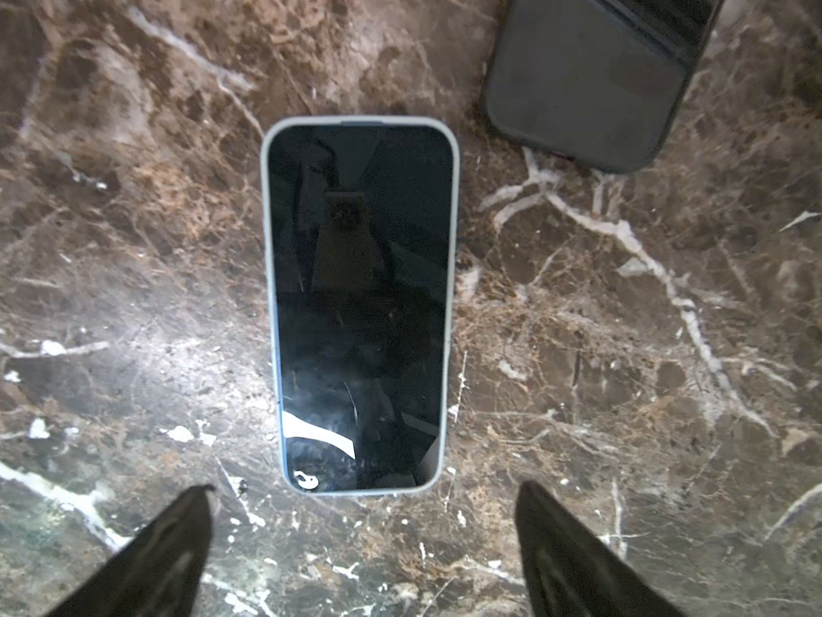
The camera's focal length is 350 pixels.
1. How far up or down in the gripper frame must the TCP shift to be aligned with the phone at x=359, y=176 (mm)?
up: 70
2. How far does the hand need to go straight ahead to be even with the phone at x=359, y=176 (mm)?
75
